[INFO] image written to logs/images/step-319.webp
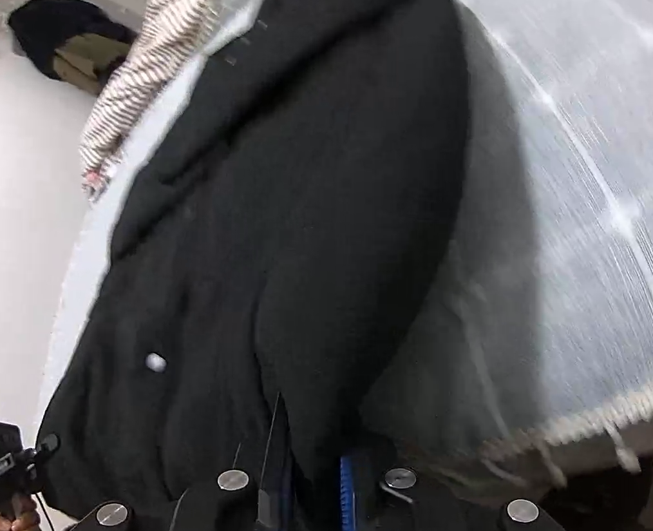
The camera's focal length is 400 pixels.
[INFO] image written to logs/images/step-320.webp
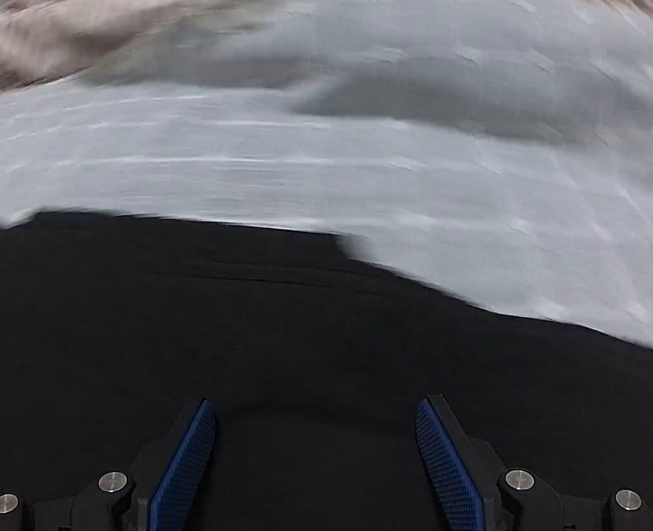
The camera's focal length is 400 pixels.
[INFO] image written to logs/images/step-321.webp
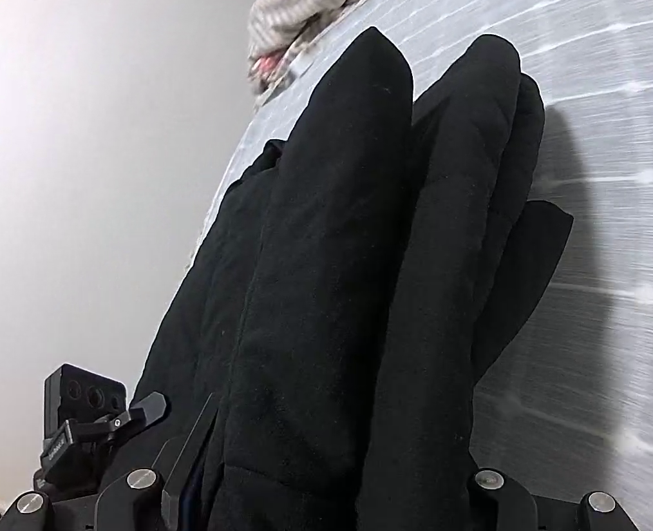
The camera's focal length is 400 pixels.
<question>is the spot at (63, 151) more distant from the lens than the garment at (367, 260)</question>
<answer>yes</answer>
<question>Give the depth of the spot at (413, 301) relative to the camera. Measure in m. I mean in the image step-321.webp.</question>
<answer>about 0.097 meters</answer>
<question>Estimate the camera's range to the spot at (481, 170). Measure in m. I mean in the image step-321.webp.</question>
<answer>about 0.114 meters</answer>
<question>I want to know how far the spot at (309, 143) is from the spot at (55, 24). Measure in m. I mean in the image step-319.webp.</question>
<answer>about 2.090 meters</answer>
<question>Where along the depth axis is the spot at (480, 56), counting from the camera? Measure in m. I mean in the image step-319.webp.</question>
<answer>about 0.181 meters</answer>
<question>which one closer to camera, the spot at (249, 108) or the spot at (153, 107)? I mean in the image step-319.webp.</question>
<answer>the spot at (249, 108)</answer>
